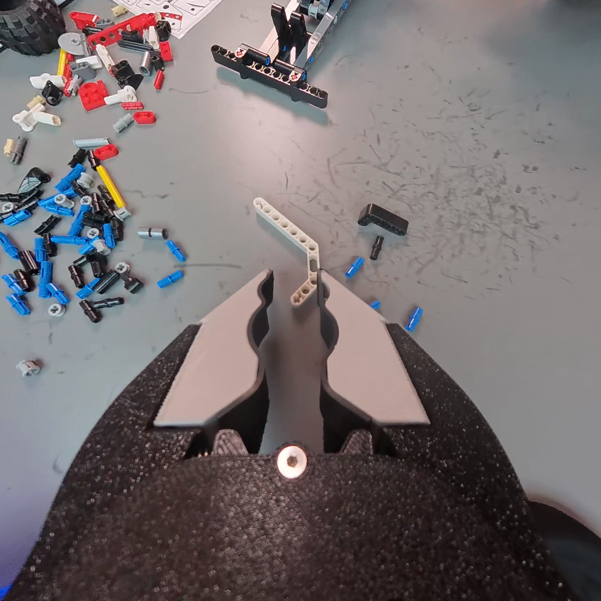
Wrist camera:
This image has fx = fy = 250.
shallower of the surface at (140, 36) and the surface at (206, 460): the surface at (206, 460)
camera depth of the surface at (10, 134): 0.193 m
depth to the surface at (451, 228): 0.171 m
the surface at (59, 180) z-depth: 0.183 m
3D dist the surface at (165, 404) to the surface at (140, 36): 0.302 m
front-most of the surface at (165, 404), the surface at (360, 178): the surface at (165, 404)
